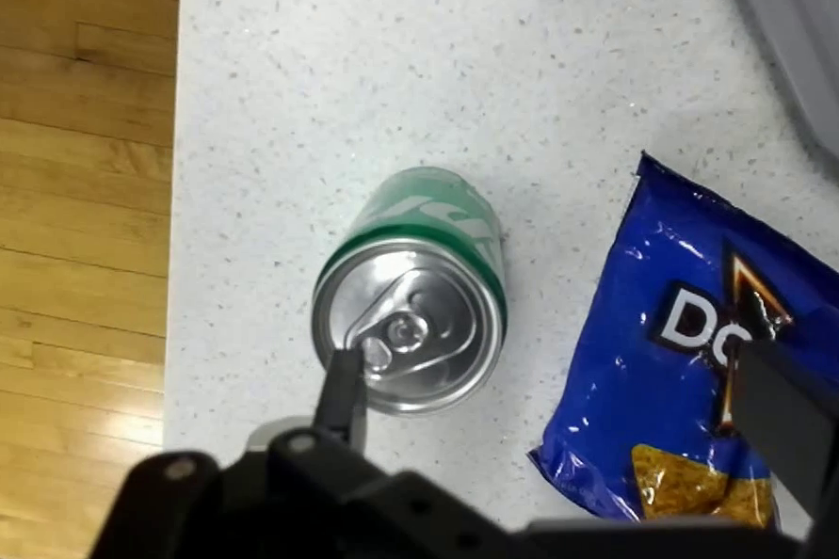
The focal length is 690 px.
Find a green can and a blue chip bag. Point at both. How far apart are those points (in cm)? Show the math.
Green can: at (415, 283), depth: about 18.7 cm
Blue chip bag: at (652, 368), depth: about 26.1 cm
Offset across the image: about 9.4 cm
Depth offset = 26.1 - 18.7 = 7.4 cm
Straight-line distance = sqrt(offset across the image^2 + depth offset^2) = sqrt(9.4^2 + 7.4^2) = 12.0 cm
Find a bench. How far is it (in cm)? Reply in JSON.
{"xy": [266, 132], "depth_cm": 28.0}
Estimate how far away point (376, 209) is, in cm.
21.9
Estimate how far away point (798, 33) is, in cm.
23.8
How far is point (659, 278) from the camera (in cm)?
25.8
